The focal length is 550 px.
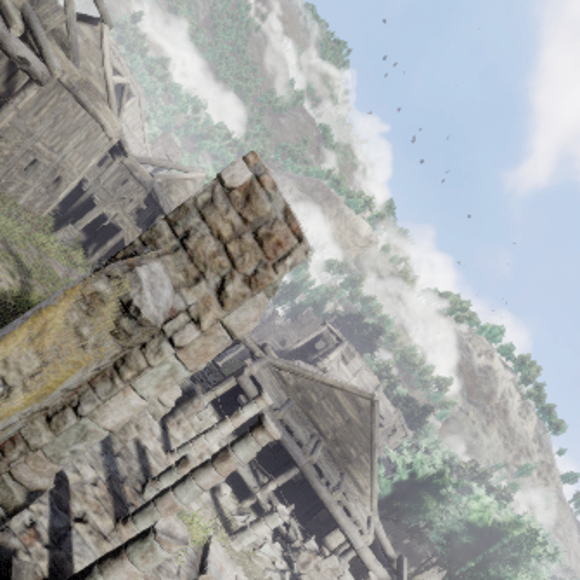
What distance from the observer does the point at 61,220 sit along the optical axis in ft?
96.8

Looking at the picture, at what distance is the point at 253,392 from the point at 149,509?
12300 millimetres

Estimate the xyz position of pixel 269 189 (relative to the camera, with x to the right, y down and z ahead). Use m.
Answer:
(-0.27, -1.05, 6.36)

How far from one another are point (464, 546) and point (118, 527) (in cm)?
2763

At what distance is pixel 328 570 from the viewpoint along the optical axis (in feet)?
65.3

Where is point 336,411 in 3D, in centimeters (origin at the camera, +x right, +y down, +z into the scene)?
(205, 559, 2525)

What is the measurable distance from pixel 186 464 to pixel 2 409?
1004 cm

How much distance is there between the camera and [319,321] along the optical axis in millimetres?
78999

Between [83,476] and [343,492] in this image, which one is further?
[343,492]

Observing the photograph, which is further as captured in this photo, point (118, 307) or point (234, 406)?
point (234, 406)

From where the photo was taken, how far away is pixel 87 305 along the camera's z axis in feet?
17.2

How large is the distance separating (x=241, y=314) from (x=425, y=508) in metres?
31.3

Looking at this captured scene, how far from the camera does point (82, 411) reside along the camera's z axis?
6105 millimetres

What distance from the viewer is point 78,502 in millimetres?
9969

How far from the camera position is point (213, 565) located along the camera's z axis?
13.7 m

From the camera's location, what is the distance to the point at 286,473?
73.3ft

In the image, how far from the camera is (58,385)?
502 centimetres

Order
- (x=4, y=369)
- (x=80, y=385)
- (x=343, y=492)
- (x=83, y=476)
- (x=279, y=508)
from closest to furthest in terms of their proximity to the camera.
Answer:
(x=4, y=369) → (x=80, y=385) → (x=83, y=476) → (x=279, y=508) → (x=343, y=492)

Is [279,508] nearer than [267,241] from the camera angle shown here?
No

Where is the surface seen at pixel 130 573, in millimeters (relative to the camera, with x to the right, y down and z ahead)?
(-2279, 4119, 7255)

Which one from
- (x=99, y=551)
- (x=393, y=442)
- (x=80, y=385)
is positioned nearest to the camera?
(x=80, y=385)

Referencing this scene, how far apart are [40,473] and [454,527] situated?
103 ft

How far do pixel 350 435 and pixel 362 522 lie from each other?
12.5 feet
